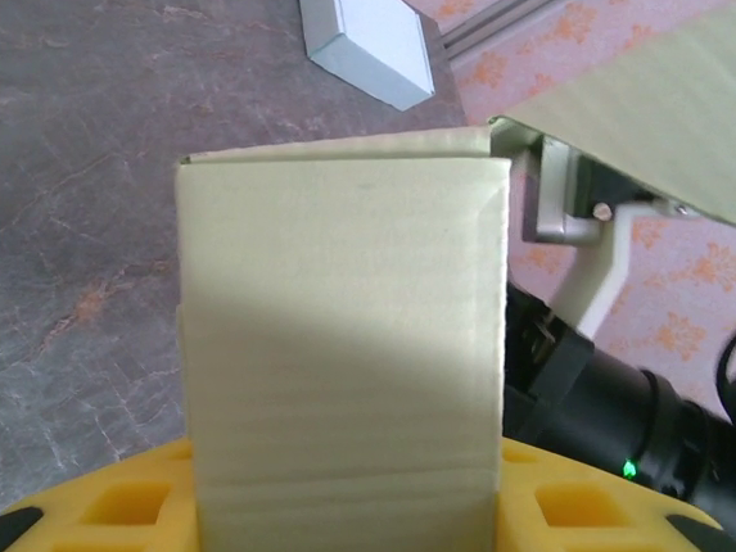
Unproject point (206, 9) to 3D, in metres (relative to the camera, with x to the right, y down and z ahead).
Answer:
(-0.117, -0.192, 0.354)

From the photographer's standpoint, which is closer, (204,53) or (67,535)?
(67,535)

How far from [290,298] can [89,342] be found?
21.6 cm

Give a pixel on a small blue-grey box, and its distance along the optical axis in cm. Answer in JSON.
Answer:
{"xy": [364, 31], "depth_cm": 44.6}

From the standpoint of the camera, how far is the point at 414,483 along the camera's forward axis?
0.065 m

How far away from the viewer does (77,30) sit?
0.881 feet

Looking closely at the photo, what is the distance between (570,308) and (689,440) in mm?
57

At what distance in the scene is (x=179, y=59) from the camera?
32.2 centimetres

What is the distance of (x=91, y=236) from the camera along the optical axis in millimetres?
247

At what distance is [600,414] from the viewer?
169 millimetres

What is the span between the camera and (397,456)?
0.064m

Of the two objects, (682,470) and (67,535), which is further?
(682,470)

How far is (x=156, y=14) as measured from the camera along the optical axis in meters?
0.316

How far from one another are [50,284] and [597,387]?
23.3 centimetres

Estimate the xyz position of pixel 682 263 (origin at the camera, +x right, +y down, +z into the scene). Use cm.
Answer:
(37.4, -1.5, 61.4)

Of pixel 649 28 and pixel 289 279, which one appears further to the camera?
pixel 649 28

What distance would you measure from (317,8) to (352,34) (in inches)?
1.57

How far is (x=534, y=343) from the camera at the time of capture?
15.8 cm
